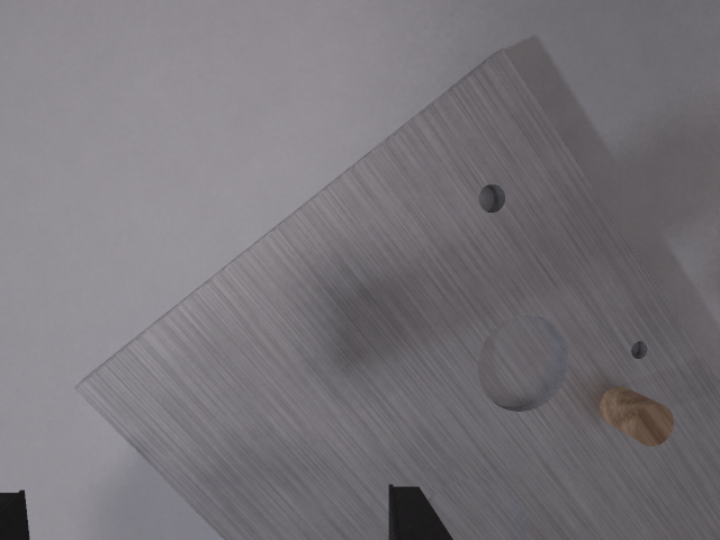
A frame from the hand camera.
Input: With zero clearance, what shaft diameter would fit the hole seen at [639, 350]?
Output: roughly 6 mm
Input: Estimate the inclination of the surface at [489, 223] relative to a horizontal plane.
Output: roughly 0°
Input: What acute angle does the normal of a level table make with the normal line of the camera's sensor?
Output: roughly 13°
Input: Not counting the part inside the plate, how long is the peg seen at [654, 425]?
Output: roughly 17 mm
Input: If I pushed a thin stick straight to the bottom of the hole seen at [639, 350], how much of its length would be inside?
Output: roughly 4 mm
